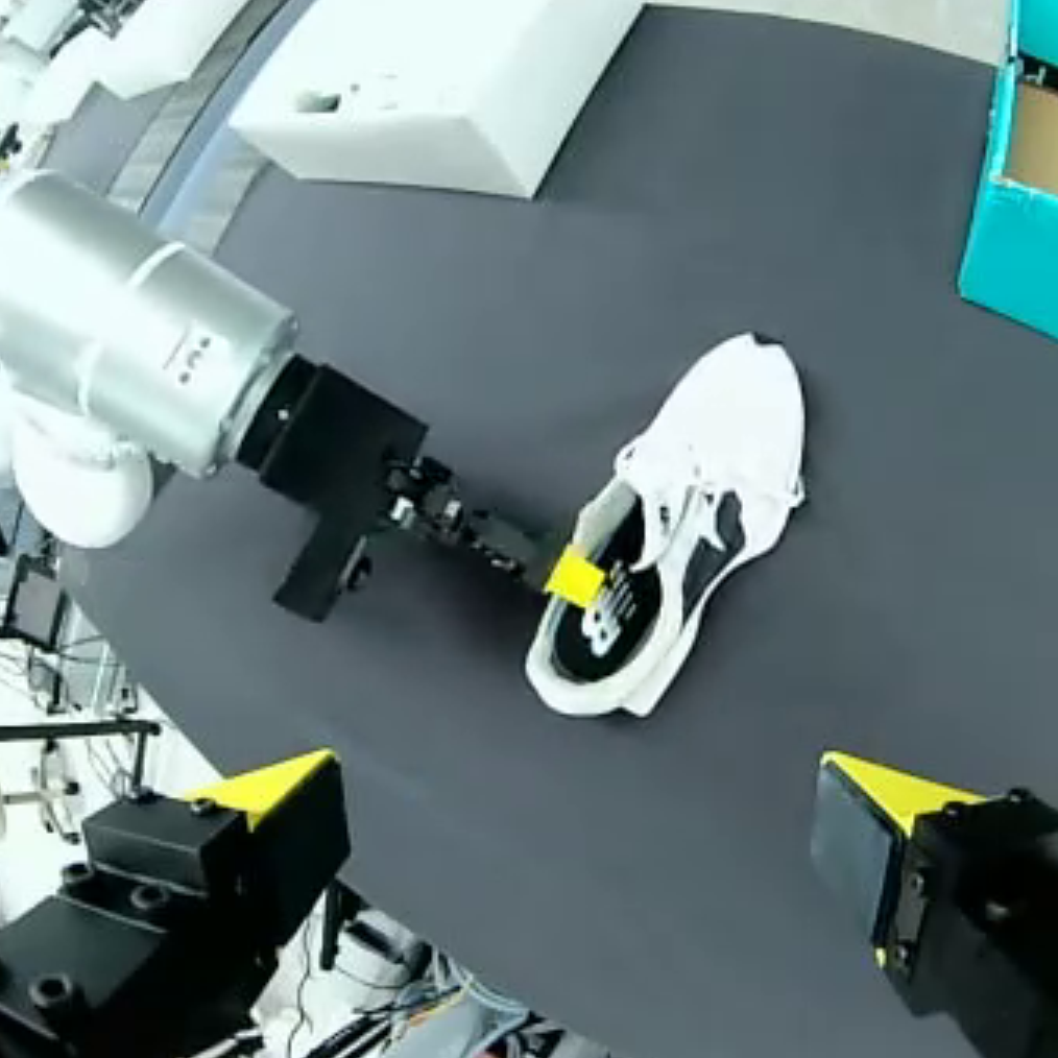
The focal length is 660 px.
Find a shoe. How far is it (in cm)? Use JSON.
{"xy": [699, 499], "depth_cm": 40.4}
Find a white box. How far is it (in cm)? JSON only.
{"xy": [442, 70], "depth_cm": 52.0}
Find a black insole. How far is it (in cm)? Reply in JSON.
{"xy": [602, 633], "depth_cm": 43.4}
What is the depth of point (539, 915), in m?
0.472
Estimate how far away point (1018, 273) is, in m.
0.363
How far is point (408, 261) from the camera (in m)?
0.617
